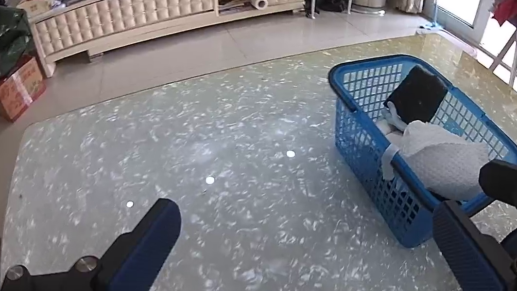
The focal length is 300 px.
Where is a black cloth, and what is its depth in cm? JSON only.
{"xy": [419, 93], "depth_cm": 43.4}
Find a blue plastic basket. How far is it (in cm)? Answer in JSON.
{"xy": [351, 79], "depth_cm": 43.2}
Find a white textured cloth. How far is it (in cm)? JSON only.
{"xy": [441, 164], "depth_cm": 31.3}
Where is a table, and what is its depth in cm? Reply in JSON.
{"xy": [227, 176], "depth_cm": 41.9}
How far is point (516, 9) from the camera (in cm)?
80.2
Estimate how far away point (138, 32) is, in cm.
143.2
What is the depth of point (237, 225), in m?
0.361
